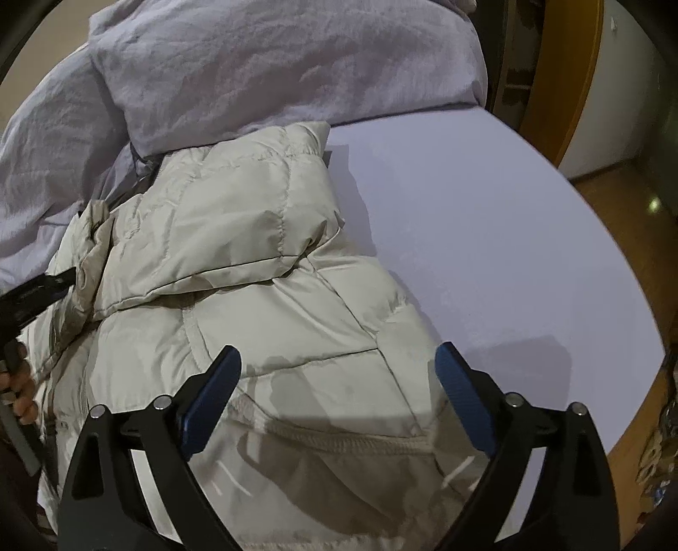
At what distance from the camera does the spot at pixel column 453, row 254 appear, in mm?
191 millimeters

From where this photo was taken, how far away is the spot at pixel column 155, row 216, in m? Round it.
0.19 meters

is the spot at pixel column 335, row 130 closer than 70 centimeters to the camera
Yep

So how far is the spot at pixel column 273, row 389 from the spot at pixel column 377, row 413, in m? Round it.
0.06 meters

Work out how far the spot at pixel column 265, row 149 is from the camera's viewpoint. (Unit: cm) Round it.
19 centimeters

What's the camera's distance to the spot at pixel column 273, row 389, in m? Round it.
0.13 meters

